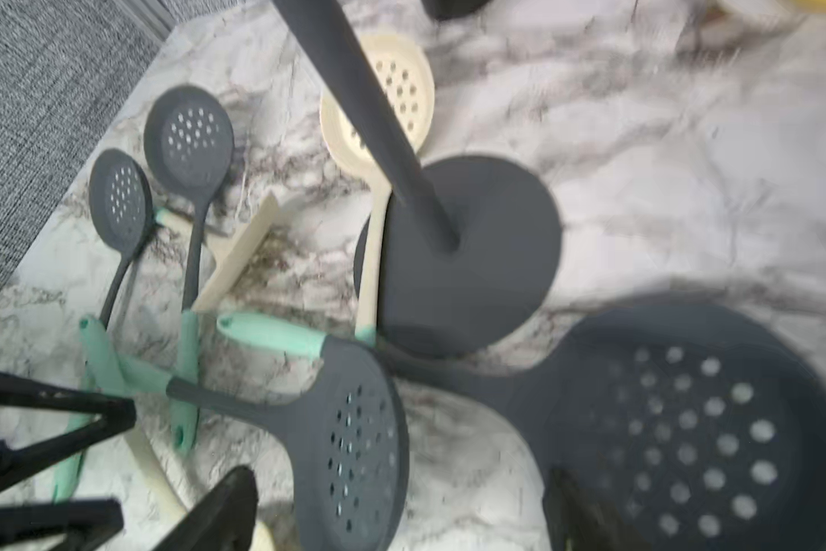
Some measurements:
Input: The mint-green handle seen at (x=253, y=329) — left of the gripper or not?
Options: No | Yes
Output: Yes
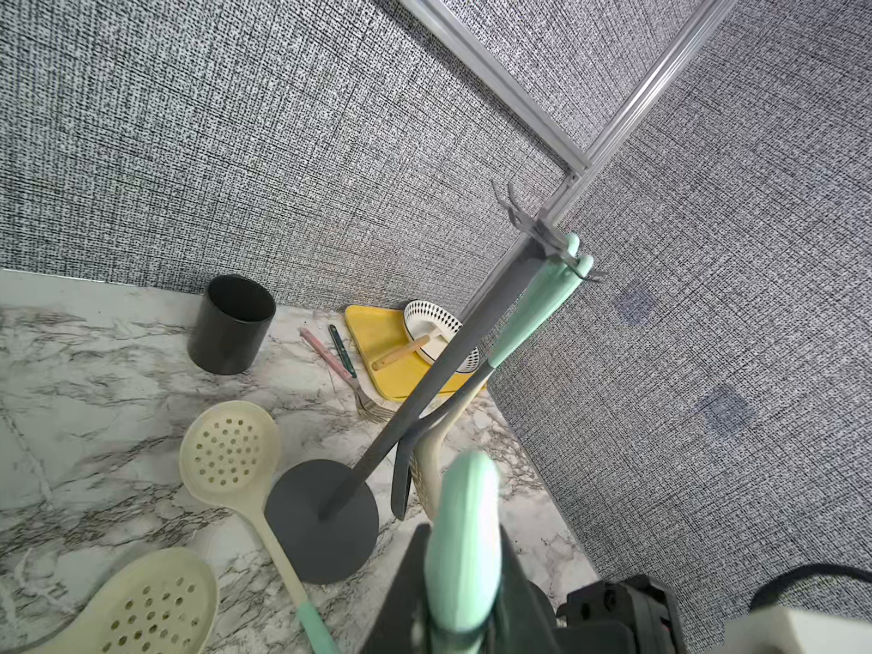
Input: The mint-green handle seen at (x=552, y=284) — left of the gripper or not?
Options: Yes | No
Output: No
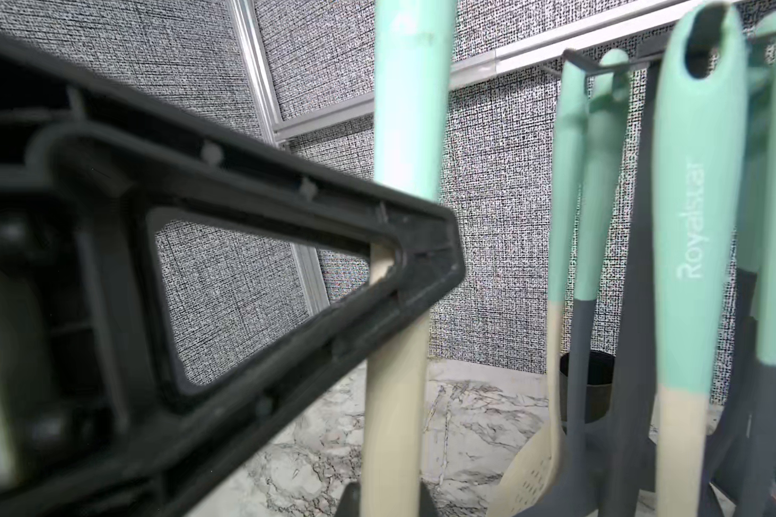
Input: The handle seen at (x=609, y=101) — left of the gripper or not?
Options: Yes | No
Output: No
